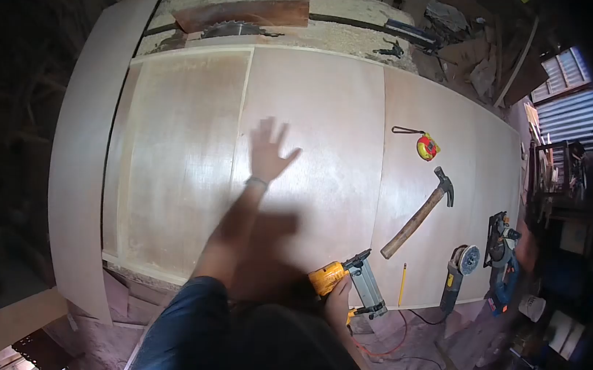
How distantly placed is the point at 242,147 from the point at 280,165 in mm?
117

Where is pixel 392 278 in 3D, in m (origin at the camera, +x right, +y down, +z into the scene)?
(0.317, 0.291, 0.629)

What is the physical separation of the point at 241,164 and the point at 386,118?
45.2 centimetres

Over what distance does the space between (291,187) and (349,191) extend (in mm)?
161

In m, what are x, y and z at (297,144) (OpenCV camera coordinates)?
(0.003, -0.110, 0.604)

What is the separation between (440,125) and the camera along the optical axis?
2.045ft

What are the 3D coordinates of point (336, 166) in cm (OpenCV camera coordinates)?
(11.1, -5.1, 61.5)

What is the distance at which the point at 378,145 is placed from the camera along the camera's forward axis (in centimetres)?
62.5

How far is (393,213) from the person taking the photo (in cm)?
62.1

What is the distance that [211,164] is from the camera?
0.636 metres

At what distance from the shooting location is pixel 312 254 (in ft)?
1.999

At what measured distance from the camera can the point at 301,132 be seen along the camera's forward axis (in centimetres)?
60.8

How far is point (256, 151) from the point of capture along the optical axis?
59.4 centimetres

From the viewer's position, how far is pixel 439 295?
0.631 meters

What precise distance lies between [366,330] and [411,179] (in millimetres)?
1323

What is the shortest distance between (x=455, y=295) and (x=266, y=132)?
2.769 feet

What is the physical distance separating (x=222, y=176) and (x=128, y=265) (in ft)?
1.608

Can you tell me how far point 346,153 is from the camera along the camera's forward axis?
0.618m
